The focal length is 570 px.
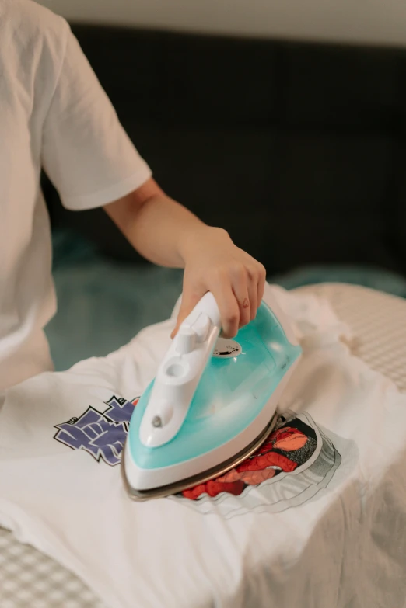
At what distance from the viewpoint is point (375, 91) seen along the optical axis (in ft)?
4.05

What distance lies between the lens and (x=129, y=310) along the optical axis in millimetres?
1074

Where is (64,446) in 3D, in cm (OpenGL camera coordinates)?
(-12, -12, -49)

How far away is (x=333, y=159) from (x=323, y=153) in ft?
0.09

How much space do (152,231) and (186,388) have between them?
0.78 feet

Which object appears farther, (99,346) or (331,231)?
(331,231)

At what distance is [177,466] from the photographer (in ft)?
1.45

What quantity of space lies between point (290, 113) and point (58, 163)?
27.7 inches

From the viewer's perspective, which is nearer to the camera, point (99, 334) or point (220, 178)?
point (99, 334)

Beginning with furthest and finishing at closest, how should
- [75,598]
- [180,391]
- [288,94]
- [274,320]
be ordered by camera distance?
[288,94] → [274,320] → [180,391] → [75,598]

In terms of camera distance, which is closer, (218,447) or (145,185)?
(218,447)

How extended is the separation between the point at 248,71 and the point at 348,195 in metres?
0.35

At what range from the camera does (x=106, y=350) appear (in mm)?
902

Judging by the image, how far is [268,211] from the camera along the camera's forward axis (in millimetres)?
1221

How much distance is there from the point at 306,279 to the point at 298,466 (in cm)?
79

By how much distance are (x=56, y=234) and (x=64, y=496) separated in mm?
824

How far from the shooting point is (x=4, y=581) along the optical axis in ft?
1.26

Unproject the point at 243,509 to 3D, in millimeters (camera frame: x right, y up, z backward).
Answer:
(31, -157, -436)

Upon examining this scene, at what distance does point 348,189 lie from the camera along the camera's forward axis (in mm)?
1283

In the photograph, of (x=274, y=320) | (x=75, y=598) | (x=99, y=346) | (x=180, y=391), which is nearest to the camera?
(x=75, y=598)

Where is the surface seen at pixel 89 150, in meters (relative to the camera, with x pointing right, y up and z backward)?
(-0.13, 0.17, -0.64)

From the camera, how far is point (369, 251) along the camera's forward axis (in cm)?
134

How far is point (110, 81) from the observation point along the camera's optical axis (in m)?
1.10
